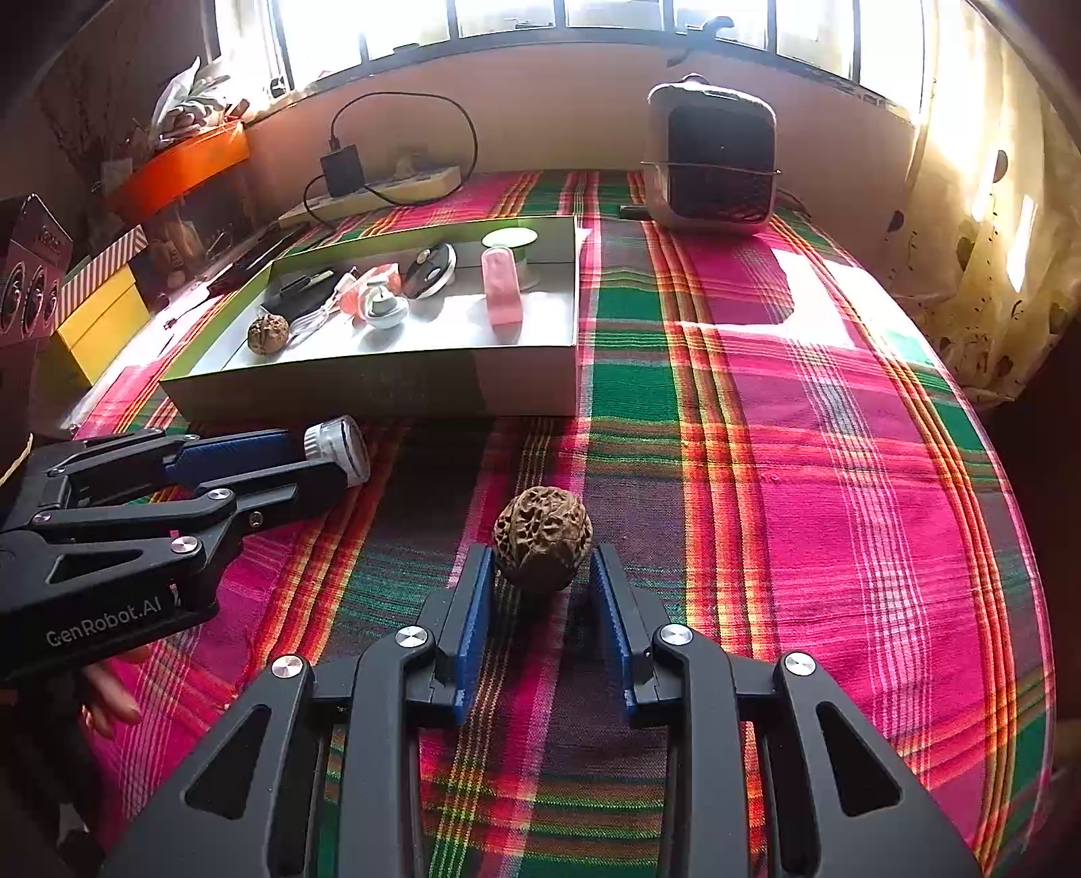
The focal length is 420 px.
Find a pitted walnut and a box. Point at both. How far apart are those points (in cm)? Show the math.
Pitted walnut: pixel (542, 535), depth ≈ 10.9 cm
Box: pixel (444, 364), depth ≈ 15.3 cm
Difference in the image plane ≈ 6.7 cm
Depth difference = 15.3 - 10.9 = 4.4 cm
Distance = sqrt(difference in the image plane^2 + depth difference^2) = sqrt(6.7^2 + 4.4^2) = 8.0 cm
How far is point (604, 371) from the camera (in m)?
0.19
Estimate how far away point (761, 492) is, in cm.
14.1
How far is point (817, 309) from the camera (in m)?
0.22
